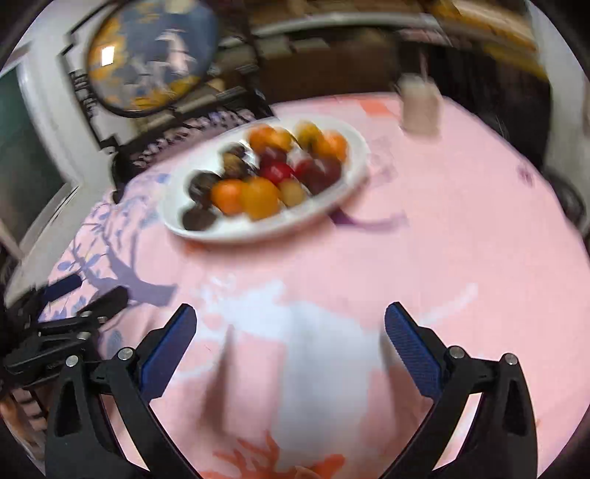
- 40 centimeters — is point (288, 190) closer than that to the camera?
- Yes
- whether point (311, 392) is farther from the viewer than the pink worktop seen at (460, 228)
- No
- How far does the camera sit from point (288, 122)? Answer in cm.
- It's 32.4 centimeters away.
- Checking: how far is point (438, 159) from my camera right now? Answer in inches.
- Point (438, 159) sits about 9.2 inches away.
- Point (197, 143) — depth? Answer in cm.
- Roughly 43.9 centimeters.
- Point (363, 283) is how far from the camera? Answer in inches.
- I'd say 6.1 inches.
